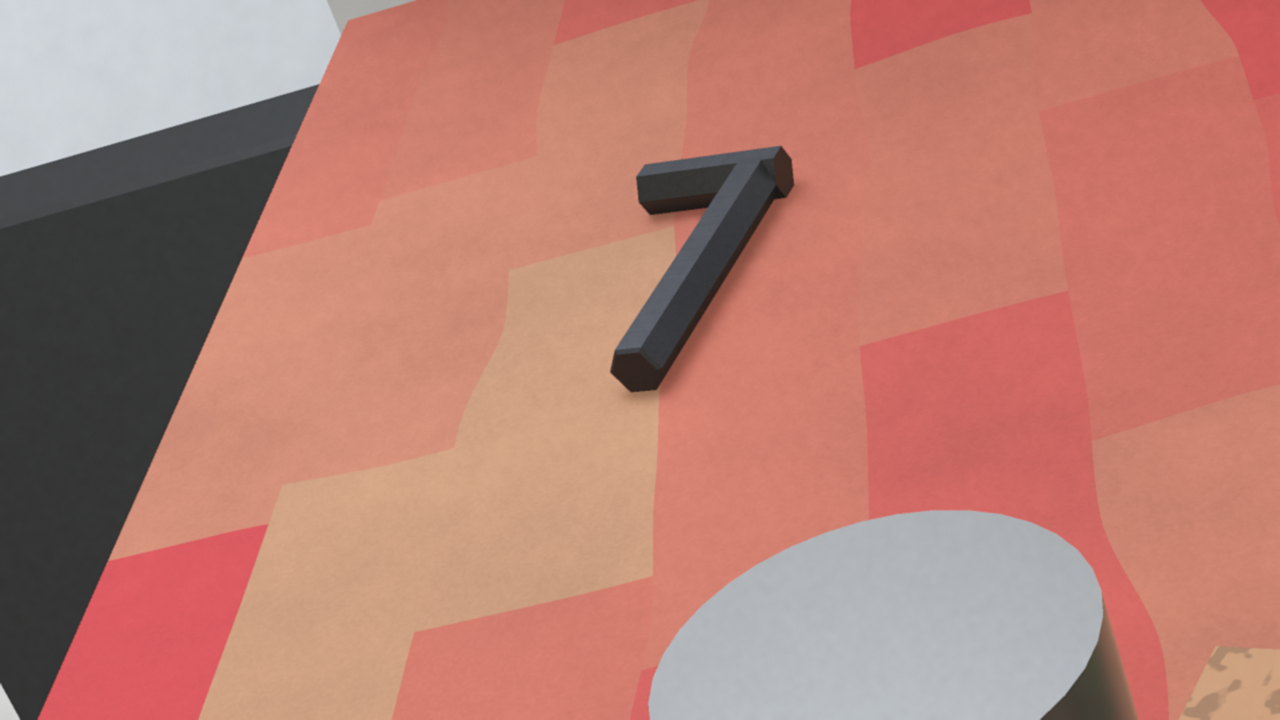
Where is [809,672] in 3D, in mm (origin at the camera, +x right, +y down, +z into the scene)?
(14, 25, 201)

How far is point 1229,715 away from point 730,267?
26.3cm

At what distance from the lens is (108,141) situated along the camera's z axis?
2845 millimetres

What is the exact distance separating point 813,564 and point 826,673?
16mm

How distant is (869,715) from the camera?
19.3cm

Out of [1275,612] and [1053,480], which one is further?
[1053,480]

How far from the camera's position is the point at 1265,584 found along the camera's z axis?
0.310m

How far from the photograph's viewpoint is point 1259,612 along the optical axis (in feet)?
1.003

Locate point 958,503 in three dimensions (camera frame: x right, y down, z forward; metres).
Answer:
(0.044, 0.020, 0.348)

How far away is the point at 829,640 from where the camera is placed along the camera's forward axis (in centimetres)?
20.4

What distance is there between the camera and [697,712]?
0.201 meters

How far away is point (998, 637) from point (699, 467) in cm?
18.4

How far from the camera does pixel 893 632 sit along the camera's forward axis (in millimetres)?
202

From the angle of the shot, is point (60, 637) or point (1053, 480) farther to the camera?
point (60, 637)

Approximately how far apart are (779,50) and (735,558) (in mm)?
186

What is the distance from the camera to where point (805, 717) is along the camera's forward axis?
0.196 meters

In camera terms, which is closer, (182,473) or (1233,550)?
(1233,550)
